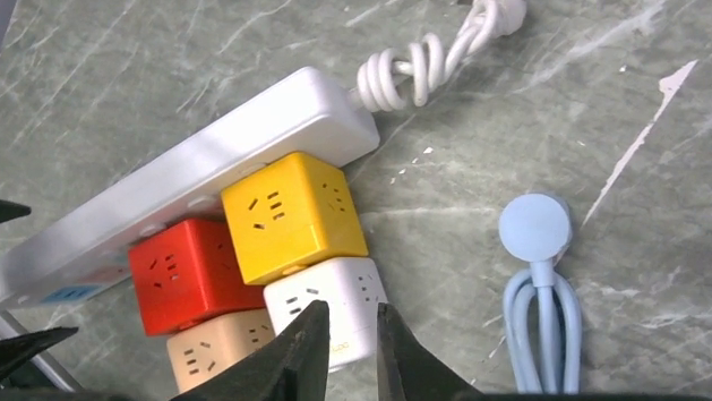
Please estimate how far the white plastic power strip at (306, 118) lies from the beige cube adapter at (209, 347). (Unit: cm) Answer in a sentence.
Between the white plastic power strip at (306, 118) and the beige cube adapter at (209, 347), the distance is 15.3cm.
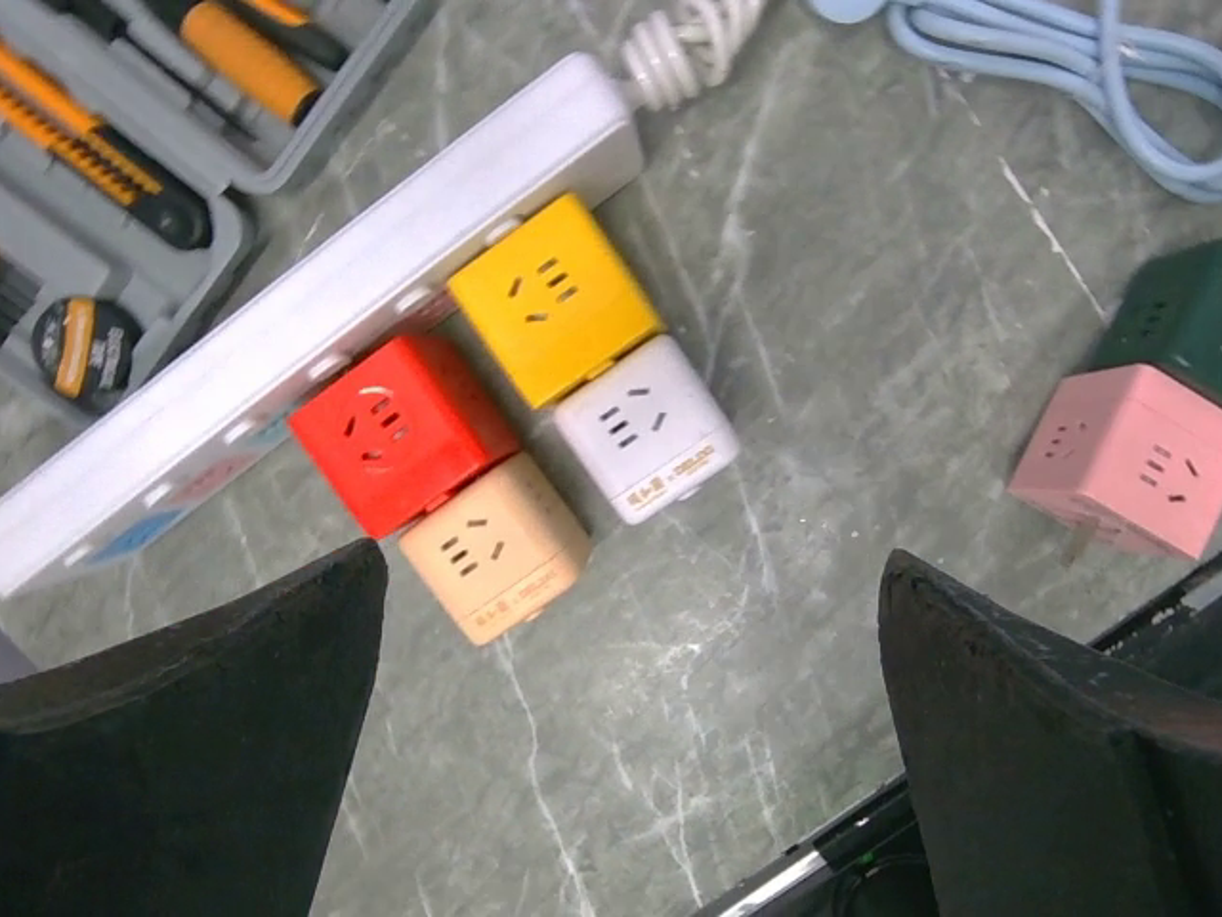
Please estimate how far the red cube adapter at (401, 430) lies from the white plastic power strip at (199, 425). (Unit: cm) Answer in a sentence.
Between the red cube adapter at (401, 430) and the white plastic power strip at (199, 425), the distance is 7.1cm.
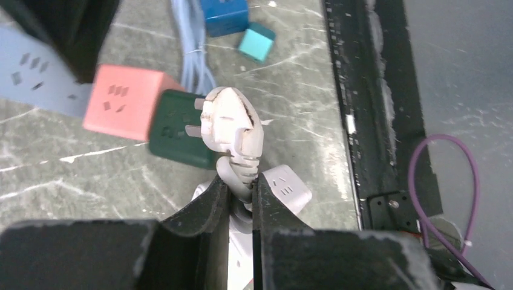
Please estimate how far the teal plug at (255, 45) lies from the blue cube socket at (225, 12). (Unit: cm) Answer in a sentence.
Between the teal plug at (255, 45) and the blue cube socket at (225, 12), the distance is 6.0cm.
